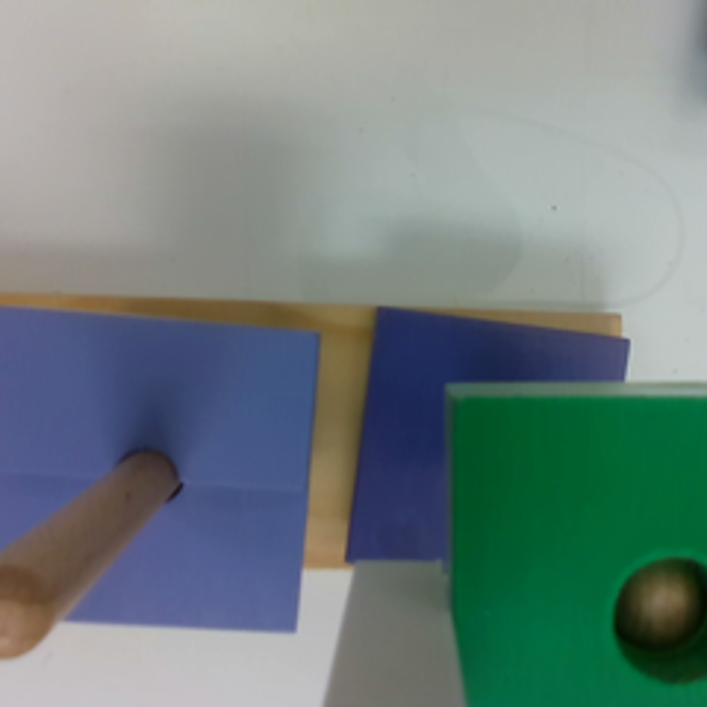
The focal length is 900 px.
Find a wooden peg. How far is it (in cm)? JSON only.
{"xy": [13, 599], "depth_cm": 12.2}
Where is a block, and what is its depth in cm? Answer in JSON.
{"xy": [425, 352], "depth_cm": 27.7}
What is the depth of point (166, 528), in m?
0.225
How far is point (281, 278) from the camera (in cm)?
30.6
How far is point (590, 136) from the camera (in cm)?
31.3
